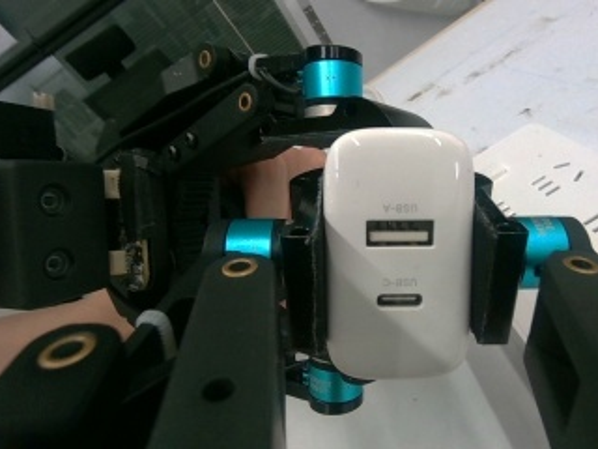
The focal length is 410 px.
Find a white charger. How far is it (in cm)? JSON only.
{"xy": [397, 193], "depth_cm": 8.6}
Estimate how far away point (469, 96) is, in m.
0.39
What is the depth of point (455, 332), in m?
0.09
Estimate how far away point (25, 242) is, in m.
0.11
